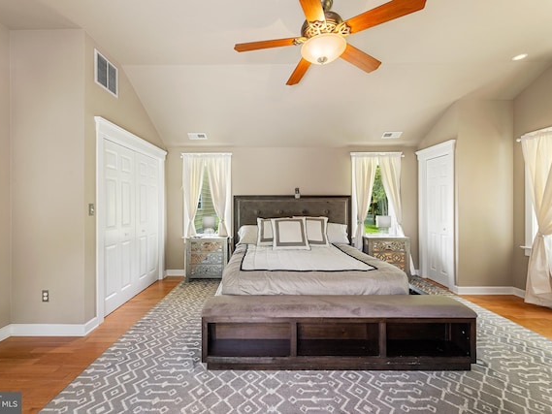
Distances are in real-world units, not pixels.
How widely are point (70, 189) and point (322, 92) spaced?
11.0ft

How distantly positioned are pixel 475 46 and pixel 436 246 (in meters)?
2.94

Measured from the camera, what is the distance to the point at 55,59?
9.06ft

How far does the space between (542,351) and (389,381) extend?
1586 millimetres

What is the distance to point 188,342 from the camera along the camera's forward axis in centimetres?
265

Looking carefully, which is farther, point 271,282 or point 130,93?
point 130,93

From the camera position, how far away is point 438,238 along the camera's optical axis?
4741 millimetres

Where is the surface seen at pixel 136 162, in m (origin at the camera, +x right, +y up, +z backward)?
(-2.01, 0.64, -3.99)

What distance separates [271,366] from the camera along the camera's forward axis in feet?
7.24

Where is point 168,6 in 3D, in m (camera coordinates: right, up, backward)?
(-0.95, 1.77, -2.46)

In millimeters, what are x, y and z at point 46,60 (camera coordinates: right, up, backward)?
(-2321, 1477, -2757)

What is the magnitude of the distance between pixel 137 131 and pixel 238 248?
2.24m

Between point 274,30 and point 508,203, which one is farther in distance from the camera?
point 508,203

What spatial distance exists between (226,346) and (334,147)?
4000 millimetres

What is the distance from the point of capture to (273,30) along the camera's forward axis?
2809mm

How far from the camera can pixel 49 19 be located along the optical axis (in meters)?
2.60

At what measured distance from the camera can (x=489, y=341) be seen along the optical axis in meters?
2.75

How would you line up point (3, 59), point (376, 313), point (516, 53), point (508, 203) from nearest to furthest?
point (376, 313) → point (3, 59) → point (516, 53) → point (508, 203)

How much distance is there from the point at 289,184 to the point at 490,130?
3.12 m

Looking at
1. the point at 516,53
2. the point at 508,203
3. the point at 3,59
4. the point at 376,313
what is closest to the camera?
the point at 376,313

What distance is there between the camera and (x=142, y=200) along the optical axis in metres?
4.21

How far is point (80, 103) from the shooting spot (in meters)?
2.77
